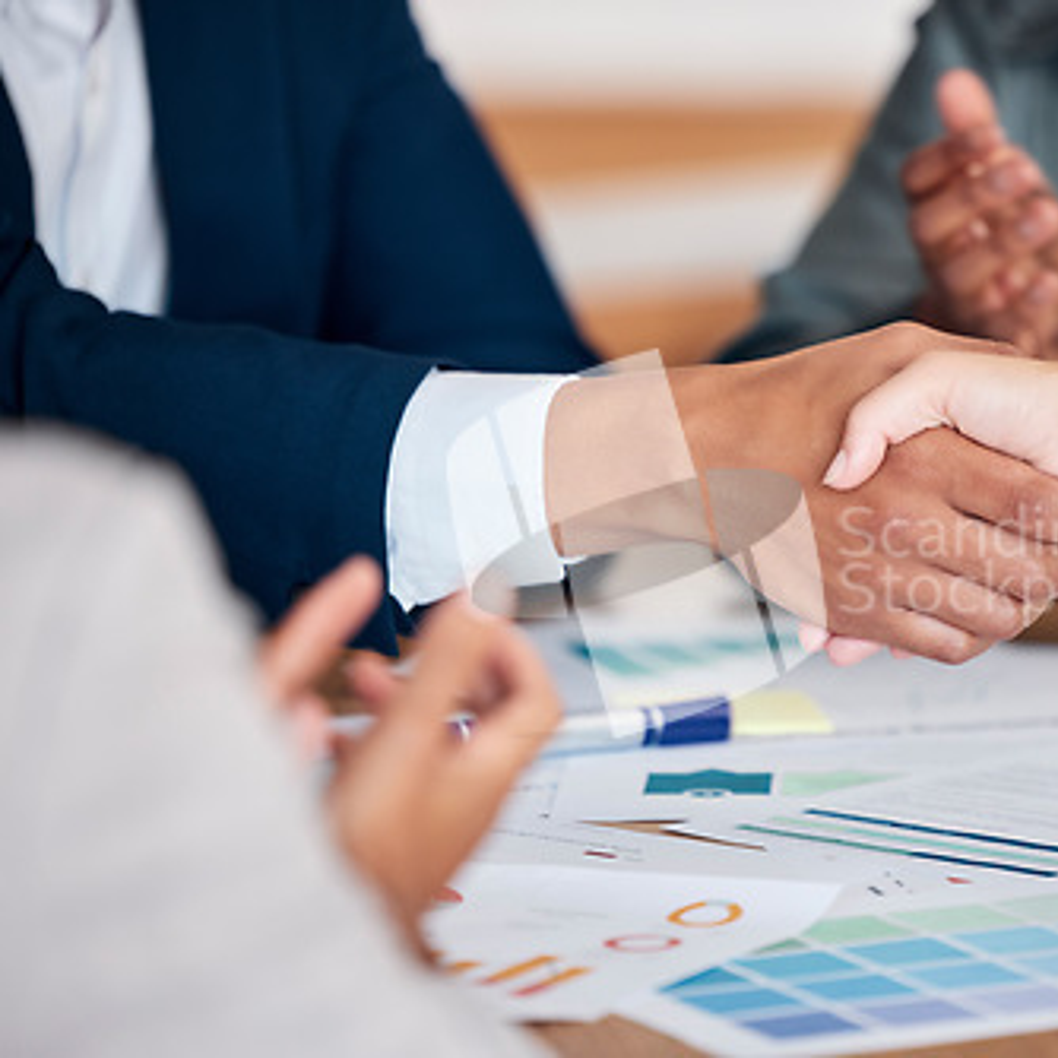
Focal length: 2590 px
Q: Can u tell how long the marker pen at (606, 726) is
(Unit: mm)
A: Around 146 mm long.
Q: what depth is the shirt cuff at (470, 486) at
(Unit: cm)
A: Around 93.1 cm.
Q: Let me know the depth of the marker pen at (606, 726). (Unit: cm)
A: Around 96.6 cm.
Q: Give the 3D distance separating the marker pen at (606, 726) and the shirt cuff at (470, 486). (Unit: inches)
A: Straight line: 4.2 in.
